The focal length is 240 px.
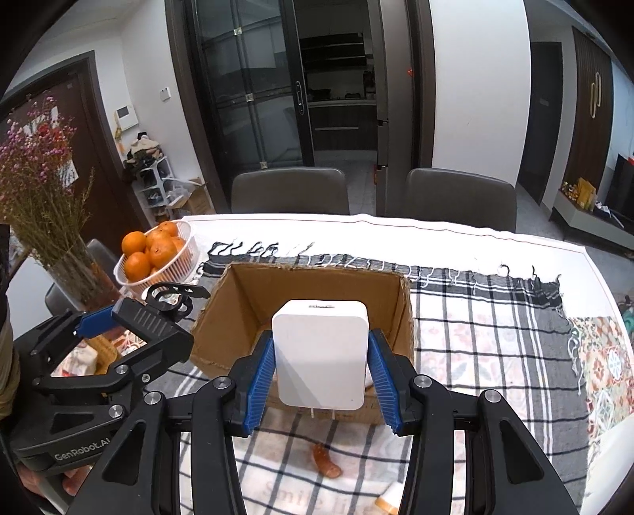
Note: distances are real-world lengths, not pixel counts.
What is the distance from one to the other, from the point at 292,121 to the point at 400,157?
2.448 feet

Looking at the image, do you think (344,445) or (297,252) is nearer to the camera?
(344,445)

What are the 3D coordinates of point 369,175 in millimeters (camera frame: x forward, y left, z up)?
(2519, -536, 1080)

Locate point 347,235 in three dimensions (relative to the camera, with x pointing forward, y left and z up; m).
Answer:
(0.586, -0.065, 0.090)

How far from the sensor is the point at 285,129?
1.359 m

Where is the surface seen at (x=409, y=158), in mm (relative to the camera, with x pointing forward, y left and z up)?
(1429, -591, 765)

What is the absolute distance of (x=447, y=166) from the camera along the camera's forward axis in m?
1.185

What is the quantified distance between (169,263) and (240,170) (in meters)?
1.413

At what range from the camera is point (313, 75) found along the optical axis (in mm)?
2613

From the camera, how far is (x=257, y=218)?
2.278ft

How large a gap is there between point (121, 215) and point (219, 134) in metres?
1.009

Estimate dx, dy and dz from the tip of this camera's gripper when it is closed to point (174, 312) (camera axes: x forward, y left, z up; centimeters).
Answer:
(1.1, 9.8, 1.0)

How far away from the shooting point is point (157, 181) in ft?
4.734

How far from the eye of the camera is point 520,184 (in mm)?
2327

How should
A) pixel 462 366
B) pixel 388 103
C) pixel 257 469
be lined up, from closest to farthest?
pixel 257 469, pixel 462 366, pixel 388 103

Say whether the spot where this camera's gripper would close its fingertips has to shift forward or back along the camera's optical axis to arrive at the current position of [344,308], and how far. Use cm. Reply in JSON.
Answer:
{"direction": "back", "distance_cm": 1.8}

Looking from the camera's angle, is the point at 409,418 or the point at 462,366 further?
the point at 462,366

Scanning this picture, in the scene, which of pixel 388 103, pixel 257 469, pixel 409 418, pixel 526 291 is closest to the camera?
pixel 409 418

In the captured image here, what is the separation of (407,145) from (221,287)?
152.9 cm

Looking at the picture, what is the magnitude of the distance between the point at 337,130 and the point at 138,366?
3444 millimetres

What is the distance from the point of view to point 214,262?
1.874 feet

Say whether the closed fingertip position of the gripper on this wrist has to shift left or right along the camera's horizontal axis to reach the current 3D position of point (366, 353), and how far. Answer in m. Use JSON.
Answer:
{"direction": "right", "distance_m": 0.019}

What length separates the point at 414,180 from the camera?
614mm

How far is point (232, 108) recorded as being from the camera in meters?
1.284

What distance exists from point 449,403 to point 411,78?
1.623 meters

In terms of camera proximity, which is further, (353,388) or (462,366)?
(462,366)

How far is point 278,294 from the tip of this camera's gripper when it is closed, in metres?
0.223
